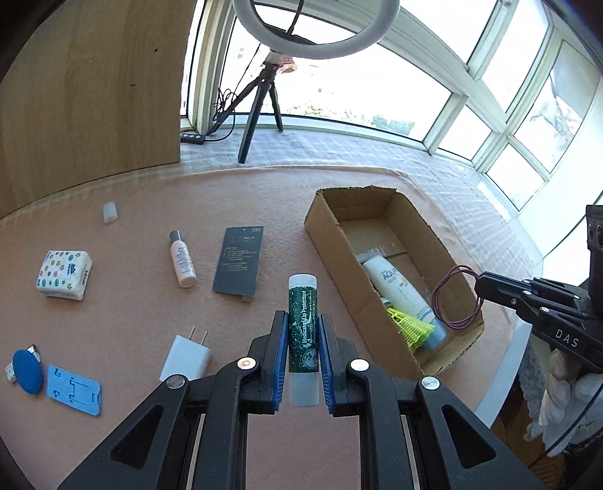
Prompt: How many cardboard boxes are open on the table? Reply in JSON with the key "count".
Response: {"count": 1}

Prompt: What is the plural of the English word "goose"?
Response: The plural of "goose" is "geese".

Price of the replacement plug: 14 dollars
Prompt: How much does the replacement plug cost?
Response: The replacement plug costs 14 dollars.

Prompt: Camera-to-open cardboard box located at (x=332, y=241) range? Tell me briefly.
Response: Depth: 271 mm.

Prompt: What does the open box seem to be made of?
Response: The open box seems to be made of brown cardboard.

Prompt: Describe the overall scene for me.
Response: A dark gripper is holding a small green and white tube above a table with a pinkish-tan covering. Various small items are spread around, and an open box holds a few more. Large windows let in bright light behind the table, where a tripod stands.

